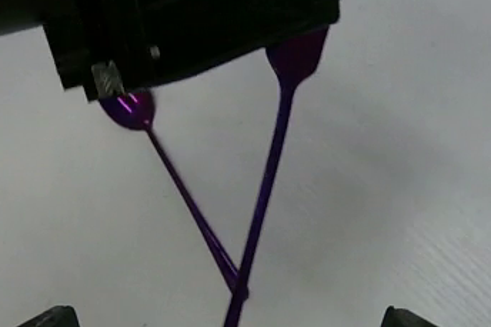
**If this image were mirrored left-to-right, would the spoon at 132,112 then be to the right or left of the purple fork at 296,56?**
right

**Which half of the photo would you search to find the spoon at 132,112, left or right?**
left

